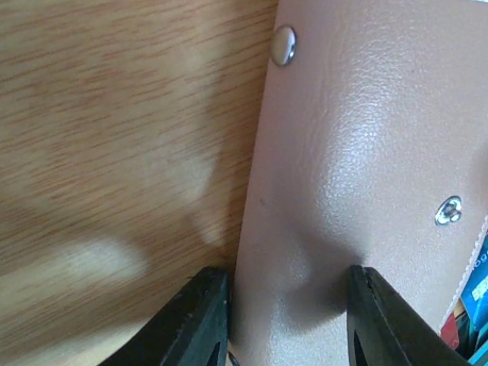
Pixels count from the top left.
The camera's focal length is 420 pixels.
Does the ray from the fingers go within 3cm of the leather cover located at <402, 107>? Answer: Nope.
